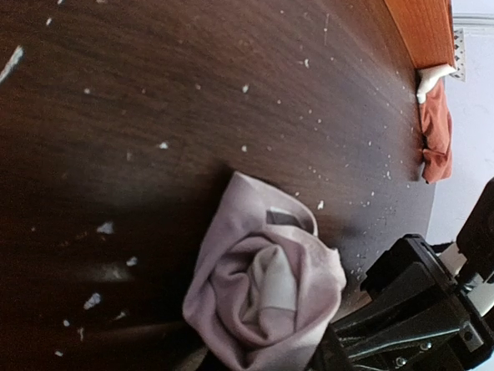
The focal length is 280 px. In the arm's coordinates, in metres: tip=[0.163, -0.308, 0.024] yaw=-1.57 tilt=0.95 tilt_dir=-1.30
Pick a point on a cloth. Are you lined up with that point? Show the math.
Cloth: pixel (262, 300)
Spot straight below the gripper: (242, 304)
Error right in the picture ≈ -0.018 m, after correcting for the viewing angle (in raw pixels, the point is right of the landing spot)
Error up in the picture ≈ 0.026 m
Picture right, in the arm's axes = (cos(yaw), sin(yaw)) = (cos(-1.57), sin(-1.57)) = (0.001, -1.000)
Picture up, in the arm's axes = (-sin(yaw), cos(yaw)) = (1.000, 0.001)
Move = error right * picture right + error up * picture up = -0.018 * (0.001, -1.000) + 0.026 * (1.000, 0.001) = (0.026, 0.018) m
New position = tip + move = (0.163, -0.308) + (0.026, 0.018) = (0.189, -0.290) m
Distance to move = sqrt(0.026^2 + 0.018^2) = 0.032 m
Lined up (within 0.02 m)? 0.032 >= 0.02, so no
